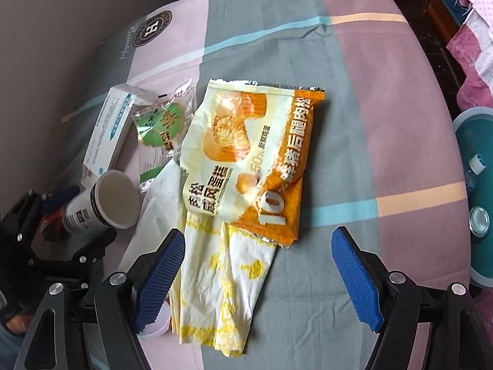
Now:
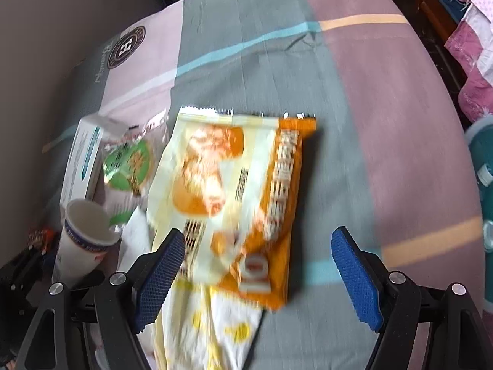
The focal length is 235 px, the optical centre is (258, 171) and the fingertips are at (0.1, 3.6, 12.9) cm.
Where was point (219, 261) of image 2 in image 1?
[242, 197]
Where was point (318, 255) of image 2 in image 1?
[324, 202]
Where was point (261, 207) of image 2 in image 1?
[279, 154]
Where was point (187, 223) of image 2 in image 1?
[215, 168]
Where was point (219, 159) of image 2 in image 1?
[245, 117]
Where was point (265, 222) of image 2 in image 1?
[283, 166]
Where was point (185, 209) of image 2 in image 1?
[214, 157]
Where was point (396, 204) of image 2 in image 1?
[389, 162]
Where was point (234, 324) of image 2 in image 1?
[249, 261]
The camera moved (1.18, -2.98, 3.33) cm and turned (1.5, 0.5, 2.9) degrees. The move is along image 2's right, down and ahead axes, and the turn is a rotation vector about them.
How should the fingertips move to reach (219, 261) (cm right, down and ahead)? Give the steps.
Match in image 1: (242, 197)
Lens distortion: too large to triangulate
Depth ≈ 12.8 cm
Right of the camera ≈ -2.3 cm
Down from the camera ≈ 5.2 cm
From the fingertips = (right, down, depth) - fingertips = (-2.3, 5.2, 12.8) - (0.1, 3.6, 12.9) = (-2.4, 1.6, -0.1) cm
Between the fingers? maybe
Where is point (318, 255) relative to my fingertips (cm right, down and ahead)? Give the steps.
Match in image 1: (324, 202)
Lens distortion: too large to triangulate
Depth ≈ 14.2 cm
Right of the camera ≈ 3.9 cm
Down from the camera ≈ 5.5 cm
From the fingertips = (right, down, depth) - fingertips = (3.9, 5.5, 14.2) - (0.1, 3.6, 12.9) = (3.8, 1.9, 1.3) cm
Between the fingers? no
